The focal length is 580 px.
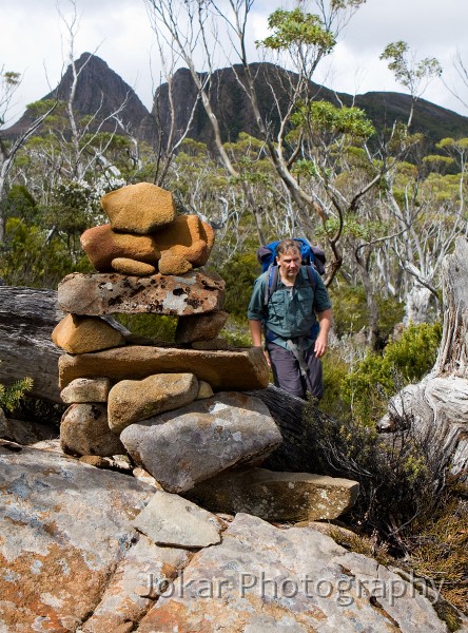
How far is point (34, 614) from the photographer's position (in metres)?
2.15

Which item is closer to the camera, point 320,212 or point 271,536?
point 271,536

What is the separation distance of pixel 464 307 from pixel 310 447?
1689 millimetres

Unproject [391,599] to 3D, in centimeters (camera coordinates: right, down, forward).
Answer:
(67, 119, 246)

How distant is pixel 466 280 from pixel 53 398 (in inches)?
126

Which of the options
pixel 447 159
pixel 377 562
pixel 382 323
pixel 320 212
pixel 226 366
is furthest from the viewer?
pixel 447 159

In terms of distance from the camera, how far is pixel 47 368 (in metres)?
4.29

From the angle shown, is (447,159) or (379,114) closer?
(447,159)

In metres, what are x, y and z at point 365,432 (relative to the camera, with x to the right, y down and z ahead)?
(0.81, 0.71, 3.60)

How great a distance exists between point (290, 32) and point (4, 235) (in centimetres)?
658

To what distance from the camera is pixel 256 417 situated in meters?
3.20

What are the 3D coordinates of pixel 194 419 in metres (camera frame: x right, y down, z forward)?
(-0.21, 0.55, 3.11)

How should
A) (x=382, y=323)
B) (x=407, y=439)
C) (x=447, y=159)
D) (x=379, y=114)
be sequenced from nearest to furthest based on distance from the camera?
(x=407, y=439) < (x=382, y=323) < (x=447, y=159) < (x=379, y=114)

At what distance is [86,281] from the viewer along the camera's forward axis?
10.6 ft

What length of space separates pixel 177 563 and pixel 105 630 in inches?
17.2

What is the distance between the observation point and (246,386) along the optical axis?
343cm

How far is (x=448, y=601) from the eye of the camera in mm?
2619

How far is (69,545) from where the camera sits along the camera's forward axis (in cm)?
248

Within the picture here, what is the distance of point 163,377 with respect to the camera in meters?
3.20

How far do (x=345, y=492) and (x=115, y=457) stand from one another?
1.39 metres

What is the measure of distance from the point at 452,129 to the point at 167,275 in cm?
7652

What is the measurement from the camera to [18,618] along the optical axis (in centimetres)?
212
